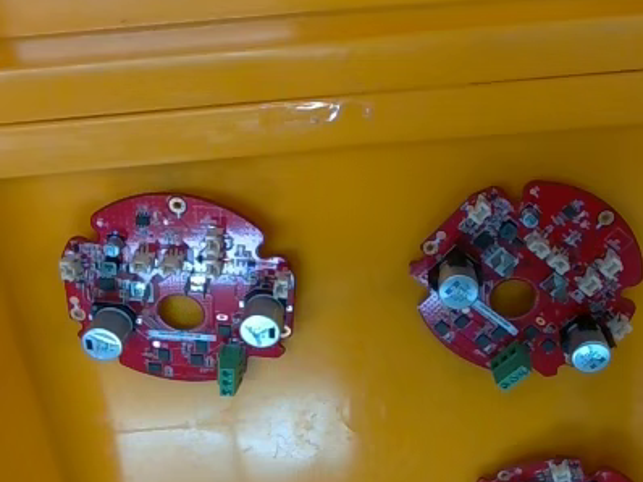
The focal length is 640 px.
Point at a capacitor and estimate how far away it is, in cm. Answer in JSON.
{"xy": [109, 332], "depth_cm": 24.4}
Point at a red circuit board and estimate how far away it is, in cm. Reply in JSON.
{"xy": [553, 240], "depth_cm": 25.0}
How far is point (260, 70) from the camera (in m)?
0.17
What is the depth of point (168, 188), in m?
0.25
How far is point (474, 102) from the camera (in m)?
0.18
